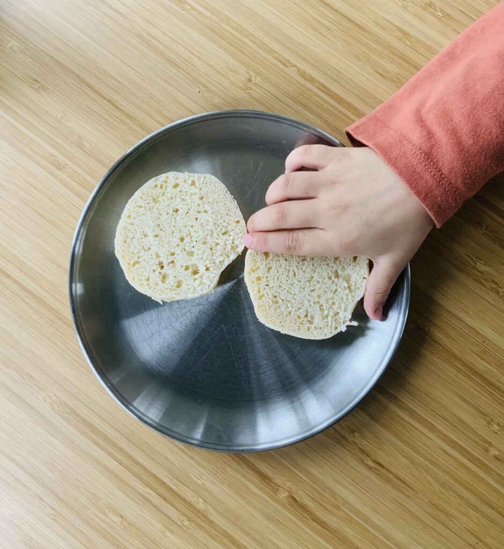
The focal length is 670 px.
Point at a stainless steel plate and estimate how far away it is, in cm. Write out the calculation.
Position in the image: (220, 327)
Endpoints: (143, 141), (275, 446)
Apparent size = √((275 − 143)² + (446 − 141)²) = 332 px
Real size ≈ 19.9 cm
Depth = focal length × real size ÷ apparent size = 670 × 19.9 ÷ 332 = 40.2 cm
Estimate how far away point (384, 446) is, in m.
0.409
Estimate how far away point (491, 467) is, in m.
0.405
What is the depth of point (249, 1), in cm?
40.2
